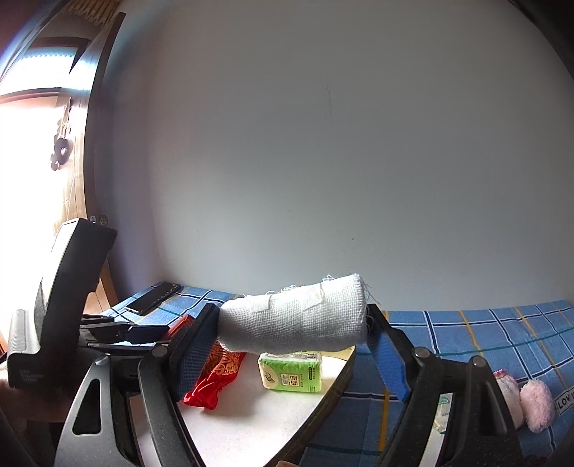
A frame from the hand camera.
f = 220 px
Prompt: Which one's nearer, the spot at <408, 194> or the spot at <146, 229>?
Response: spot at <408, 194>

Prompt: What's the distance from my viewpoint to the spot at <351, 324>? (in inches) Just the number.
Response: 3.6

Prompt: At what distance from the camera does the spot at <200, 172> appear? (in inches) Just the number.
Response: 17.4

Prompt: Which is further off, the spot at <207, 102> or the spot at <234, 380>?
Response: spot at <207, 102>

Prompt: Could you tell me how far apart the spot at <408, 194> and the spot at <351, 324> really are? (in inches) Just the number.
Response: 12.1

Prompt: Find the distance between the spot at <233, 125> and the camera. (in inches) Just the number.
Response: 15.2

